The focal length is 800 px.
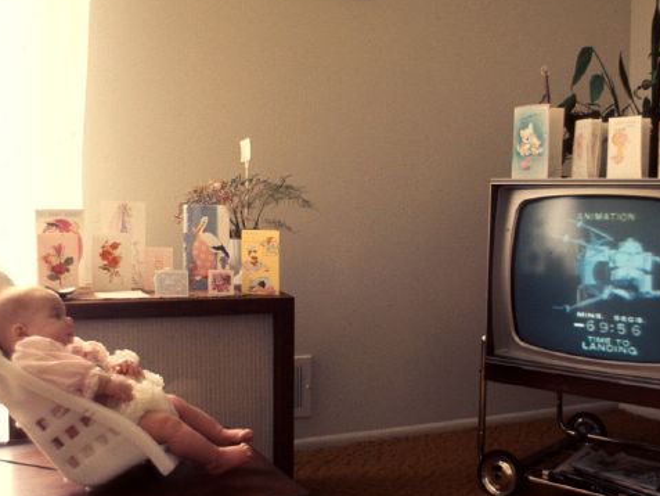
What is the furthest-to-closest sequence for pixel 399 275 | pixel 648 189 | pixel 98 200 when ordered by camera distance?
pixel 399 275
pixel 98 200
pixel 648 189

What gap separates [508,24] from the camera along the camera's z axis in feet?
10.0

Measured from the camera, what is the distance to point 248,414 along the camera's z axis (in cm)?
215

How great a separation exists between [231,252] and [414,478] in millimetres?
948

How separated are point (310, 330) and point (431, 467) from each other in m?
0.62

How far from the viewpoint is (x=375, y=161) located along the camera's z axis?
2884 millimetres

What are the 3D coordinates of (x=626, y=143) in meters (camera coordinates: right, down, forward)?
(0.84, -0.30, 2.24)

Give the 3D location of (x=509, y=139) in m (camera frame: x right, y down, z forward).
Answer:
(0.70, -0.42, 3.10)

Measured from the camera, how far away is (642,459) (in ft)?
8.02

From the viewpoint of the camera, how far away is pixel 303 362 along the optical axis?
110 inches

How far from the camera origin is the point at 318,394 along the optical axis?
2.85 metres

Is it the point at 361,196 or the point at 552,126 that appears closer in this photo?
the point at 552,126

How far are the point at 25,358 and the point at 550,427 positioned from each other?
234cm

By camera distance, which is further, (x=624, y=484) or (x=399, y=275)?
(x=399, y=275)

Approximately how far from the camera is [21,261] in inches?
90.1

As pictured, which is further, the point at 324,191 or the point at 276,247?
the point at 324,191

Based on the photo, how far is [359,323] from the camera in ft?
9.50

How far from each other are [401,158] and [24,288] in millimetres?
1774

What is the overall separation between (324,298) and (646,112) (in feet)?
4.02

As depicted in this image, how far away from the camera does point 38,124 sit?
2.31 metres

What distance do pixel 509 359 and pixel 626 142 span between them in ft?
2.33

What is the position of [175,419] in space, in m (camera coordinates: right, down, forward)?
(-0.26, 0.29, 1.36)

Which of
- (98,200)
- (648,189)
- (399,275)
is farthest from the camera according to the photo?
(399,275)
